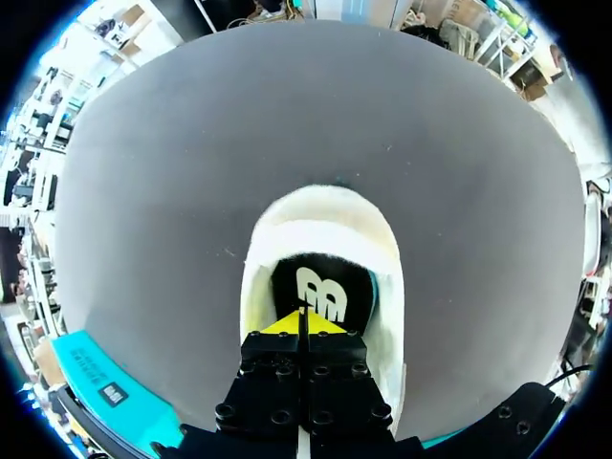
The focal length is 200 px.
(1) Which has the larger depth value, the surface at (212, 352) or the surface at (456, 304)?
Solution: surface at (212, 352)
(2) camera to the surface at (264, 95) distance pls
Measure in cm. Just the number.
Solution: 17.9
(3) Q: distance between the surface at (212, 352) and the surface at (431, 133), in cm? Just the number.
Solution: 33.9
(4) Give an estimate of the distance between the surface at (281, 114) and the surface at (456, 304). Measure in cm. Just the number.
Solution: 26.8
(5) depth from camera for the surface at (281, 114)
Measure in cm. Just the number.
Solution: 17.7
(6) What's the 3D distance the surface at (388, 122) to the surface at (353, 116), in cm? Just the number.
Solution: 3.6
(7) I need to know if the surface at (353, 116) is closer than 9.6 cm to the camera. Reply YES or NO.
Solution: NO.
